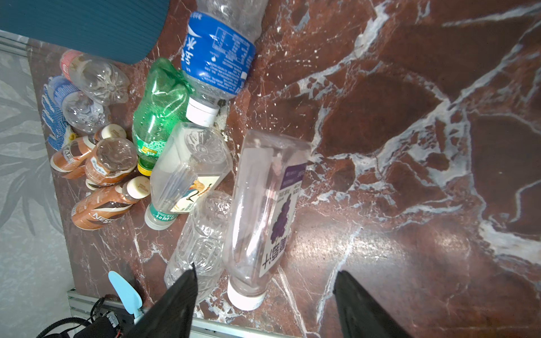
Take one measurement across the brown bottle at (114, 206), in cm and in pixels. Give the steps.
Real size ≈ 5.4 cm
Endpoints: (104, 188), (120, 217)
Size in the image = √((120 − 104)² + (217 − 188)²) = 33 px
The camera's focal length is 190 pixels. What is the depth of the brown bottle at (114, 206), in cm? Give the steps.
Distance from the camera = focal length × real size ÷ size in the image = 190 × 5.4 ÷ 33 = 31.1 cm
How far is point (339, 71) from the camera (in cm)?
17.0
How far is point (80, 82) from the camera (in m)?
0.286
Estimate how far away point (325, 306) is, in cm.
19.5
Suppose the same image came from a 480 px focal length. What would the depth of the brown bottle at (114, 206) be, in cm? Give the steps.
Distance from the camera = focal length × real size ÷ size in the image = 480 × 5.4 ÷ 33 = 78.5 cm
